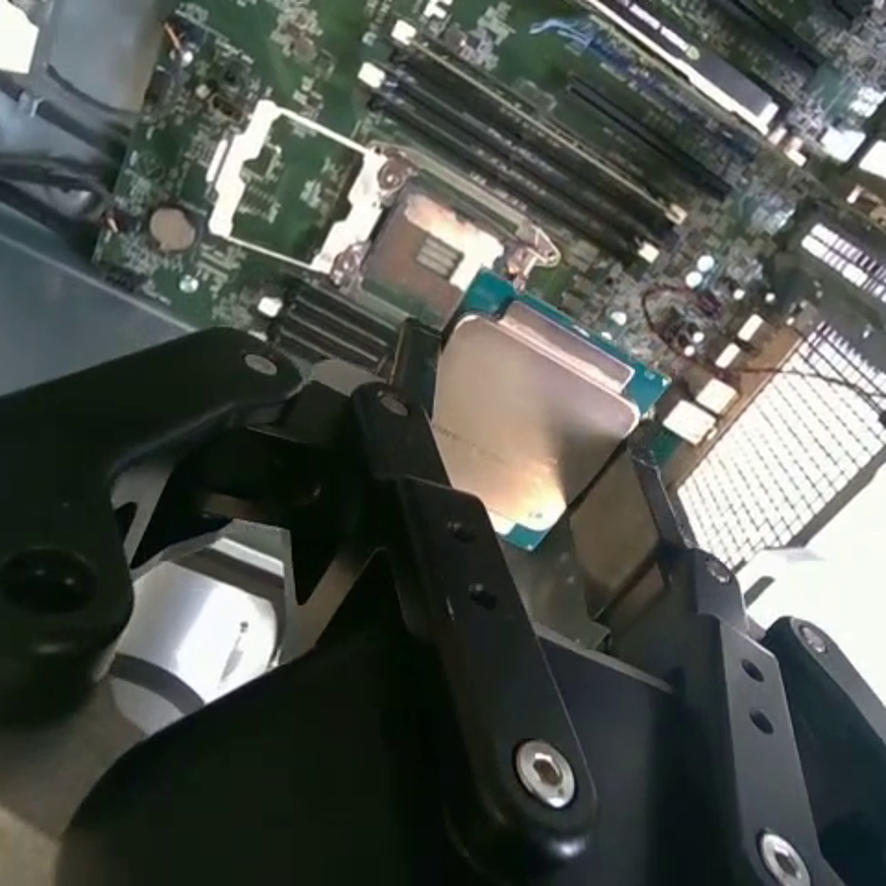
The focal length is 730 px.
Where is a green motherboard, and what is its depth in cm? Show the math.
Position in the image: (373, 152)
Edges: (117, 186), (820, 186)
Size in pixels = 820 - 117 = 703 px
Real size ≈ 32.5 cm
Depth = focal length · real size / size in pixels = 730 · 32.5 / 703 = 33.7 cm
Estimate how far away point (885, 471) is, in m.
0.248
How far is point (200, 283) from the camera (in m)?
0.357
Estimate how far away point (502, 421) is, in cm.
14.2
